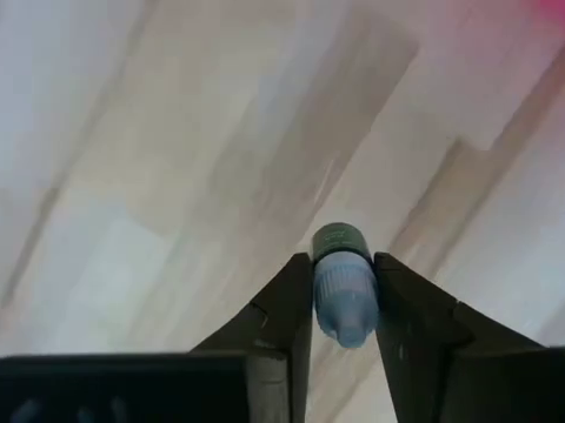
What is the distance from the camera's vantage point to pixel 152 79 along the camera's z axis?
0.14m

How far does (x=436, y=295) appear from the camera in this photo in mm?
76

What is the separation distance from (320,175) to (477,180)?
0.06 metres

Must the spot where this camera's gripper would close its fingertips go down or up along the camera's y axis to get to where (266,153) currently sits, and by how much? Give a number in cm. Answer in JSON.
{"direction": "up", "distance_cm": 4.1}

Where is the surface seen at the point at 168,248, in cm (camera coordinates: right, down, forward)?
(-4.6, 1.5, 16.1)

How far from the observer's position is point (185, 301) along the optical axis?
0.17 metres

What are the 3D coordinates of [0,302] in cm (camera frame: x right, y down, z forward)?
(-12.1, 3.9, 17.4)

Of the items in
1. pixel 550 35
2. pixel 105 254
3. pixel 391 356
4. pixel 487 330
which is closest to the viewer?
pixel 487 330

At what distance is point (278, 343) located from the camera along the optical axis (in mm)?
61

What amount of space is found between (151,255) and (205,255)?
22 mm

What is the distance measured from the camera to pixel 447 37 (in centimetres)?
13.1

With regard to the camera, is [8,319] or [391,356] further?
[8,319]

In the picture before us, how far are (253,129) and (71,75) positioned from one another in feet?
0.23

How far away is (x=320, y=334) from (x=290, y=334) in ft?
0.36

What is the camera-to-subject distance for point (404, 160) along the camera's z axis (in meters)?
0.14

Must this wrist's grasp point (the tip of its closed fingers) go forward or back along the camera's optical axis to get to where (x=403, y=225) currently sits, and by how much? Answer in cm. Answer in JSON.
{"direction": "forward", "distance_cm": 4.3}

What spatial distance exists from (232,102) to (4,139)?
8.9 centimetres

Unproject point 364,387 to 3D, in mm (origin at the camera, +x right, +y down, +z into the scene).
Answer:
(38, 81, 173)

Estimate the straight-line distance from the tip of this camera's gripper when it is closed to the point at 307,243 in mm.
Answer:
49

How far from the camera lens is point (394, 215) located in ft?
0.49

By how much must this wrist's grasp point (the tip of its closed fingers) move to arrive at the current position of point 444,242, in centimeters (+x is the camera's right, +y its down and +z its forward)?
(4.7, -0.6, 4.4)

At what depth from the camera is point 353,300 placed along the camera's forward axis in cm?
8.5

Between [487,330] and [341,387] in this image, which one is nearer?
[487,330]

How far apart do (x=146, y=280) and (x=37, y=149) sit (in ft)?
0.21

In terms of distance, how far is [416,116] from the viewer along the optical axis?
140 millimetres

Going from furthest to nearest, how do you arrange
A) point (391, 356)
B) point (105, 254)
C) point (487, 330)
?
point (105, 254)
point (391, 356)
point (487, 330)

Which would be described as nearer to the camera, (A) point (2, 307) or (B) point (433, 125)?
(B) point (433, 125)
